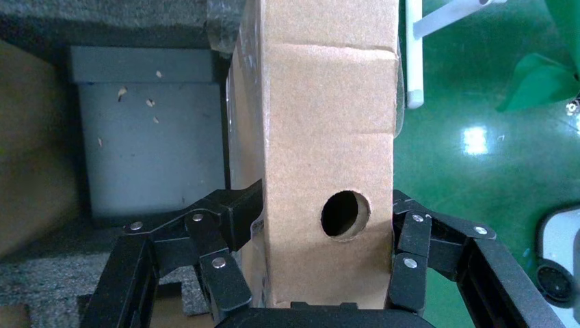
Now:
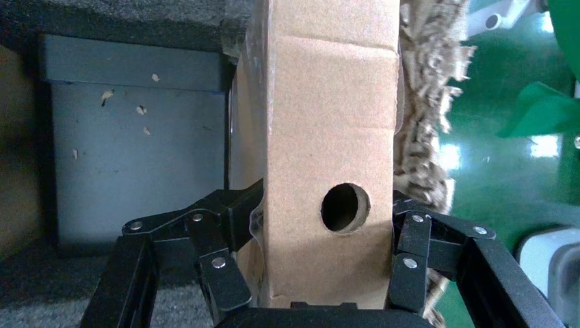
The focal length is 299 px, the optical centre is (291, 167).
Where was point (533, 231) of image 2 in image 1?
[557, 209]
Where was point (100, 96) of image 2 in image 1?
[117, 92]
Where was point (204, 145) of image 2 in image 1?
[205, 129]
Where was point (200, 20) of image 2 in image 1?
[187, 23]
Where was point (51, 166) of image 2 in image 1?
[82, 153]
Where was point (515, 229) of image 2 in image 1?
[536, 207]
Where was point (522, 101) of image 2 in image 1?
[517, 73]
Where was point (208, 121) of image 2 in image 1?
[207, 109]
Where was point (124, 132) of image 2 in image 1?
[138, 122]
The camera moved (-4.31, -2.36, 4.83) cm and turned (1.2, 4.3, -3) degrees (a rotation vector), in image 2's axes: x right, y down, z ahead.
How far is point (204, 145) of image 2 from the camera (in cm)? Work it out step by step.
Same point in image 1: (205, 129)
Lens distortion: small
Corrected for the turn = (205, 129) rotated by (-1.2, -4.3, 3) degrees = (182, 129)
Disparity in x = 182 − 204 = -22 px
Pixels from centre = 182 − 291 = -109 px
Depth = (focal length × move right − pixels from centre × move ahead) / disparity = (299 × (-4.31) − (-109) × 4.83) / (-22) = (-1288.69 − (-526.47)) / (-22) = -762.22 / (-22) = 34.6 cm
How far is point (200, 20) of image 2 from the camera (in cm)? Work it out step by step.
Same point in image 1: (187, 23)
Lens distortion: small
Corrected for the turn = (187, 23) rotated by (-1.2, -4.3, 3) degrees = (170, 21)
Disparity in x = 170 − 200 = -30 px
Pixels from centre = 170 − 291 = -121 px
Depth = (focal length × move right − pixels from centre × move ahead) / disparity = (299 × (-4.31) − (-121) × 4.83) / (-30) = (-1288.69 − (-584.43)) / (-30) = -704.26 / (-30) = 23.5 cm
